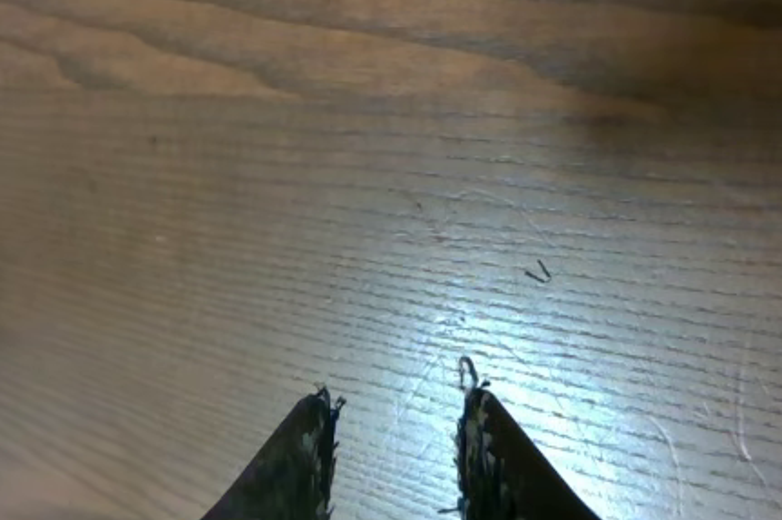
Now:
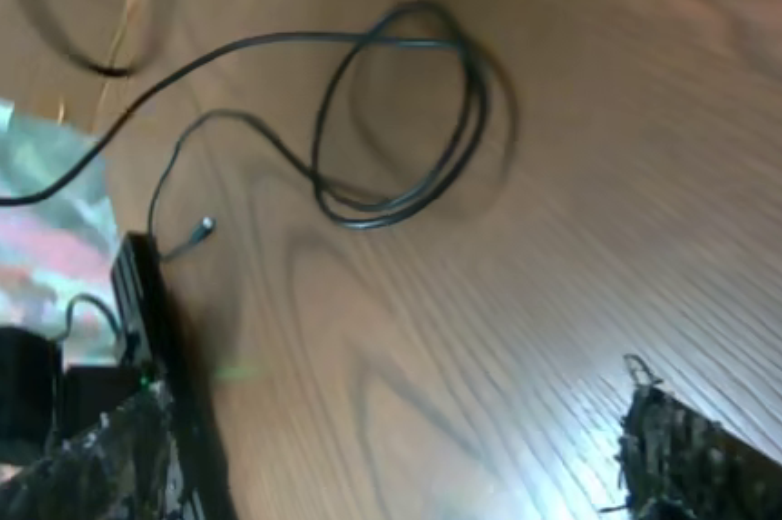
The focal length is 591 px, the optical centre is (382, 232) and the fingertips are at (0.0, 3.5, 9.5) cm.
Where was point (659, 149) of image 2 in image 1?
[81, 186]
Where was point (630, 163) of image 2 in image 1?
[72, 209]
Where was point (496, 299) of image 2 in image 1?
[73, 388]
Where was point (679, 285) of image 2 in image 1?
[160, 285]
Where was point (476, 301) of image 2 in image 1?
[62, 400]
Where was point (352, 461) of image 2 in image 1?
out of view
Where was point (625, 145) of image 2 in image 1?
[59, 197]
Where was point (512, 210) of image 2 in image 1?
[24, 300]
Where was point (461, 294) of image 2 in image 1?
[48, 402]
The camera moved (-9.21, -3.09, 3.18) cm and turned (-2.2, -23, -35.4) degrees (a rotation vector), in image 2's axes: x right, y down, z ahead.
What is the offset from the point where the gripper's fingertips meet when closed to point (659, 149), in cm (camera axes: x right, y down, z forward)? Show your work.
Same point in image 1: (81, 186)
Lens distortion: small
With the camera's turn undone = (81, 186) rotated by (2.2, 23, 35.4) degrees = (405, 85)
Shift in x = 405 − 659 = -254 px
Pixels from centre = 405 − 382 = 23 px
Depth = (focal length × move right − pixels from centre × move ahead) ÷ shift = (591 × (-9.21) − 23 × 3.18) ÷ (-254) = (-5443.11 − 73.14) ÷ (-254) = -5516.25 ÷ (-254) = 21.7 cm
Right of the camera = (x − centre x) × depth ÷ focal length = (659 − 382) × 21.7 ÷ 591 = 10.2 cm
Down from the camera = (y − centre y) × depth ÷ focal length = (149 − 232) × 21.7 ÷ 591 = -3.0 cm
Offset = (right, down, depth) − fingertips = (10.2, -3.0, 21.7) − (0.0, 3.5, 9.5) = (10.2, -6.5, 12.2) cm
Between the fingers? no
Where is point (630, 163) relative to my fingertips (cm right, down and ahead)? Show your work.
Same point in image 1: (72, 209)
Lens distortion: small
With the camera's turn undone = (72, 209) rotated by (2.2, 23, 35.4) degrees = (388, 99)
Shift in x = 388 − 630 = -242 px
Pixels from centre = 388 − 382 = 6 px
Depth = (focal length × move right − pixels from centre × move ahead) ÷ shift = (591 × (-9.21) − 6 × 3.18) ÷ (-242) = (-5443.11 − 19.08) ÷ (-242) = -5462.19 ÷ (-242) = 22.6 cm
Right of the camera = (x − centre x) × depth ÷ focal length = (630 − 382) × 22.6 ÷ 591 = 9.5 cm
Down from the camera = (y − centre y) × depth ÷ focal length = (163 − 232) × 22.6 ÷ 591 = -2.6 cm
Offset = (right, down, depth) − fingertips = (9.5, -2.6, 22.6) − (0.0, 3.5, 9.5) = (9.5, -6.1, 13.1) cm
Between the fingers? no
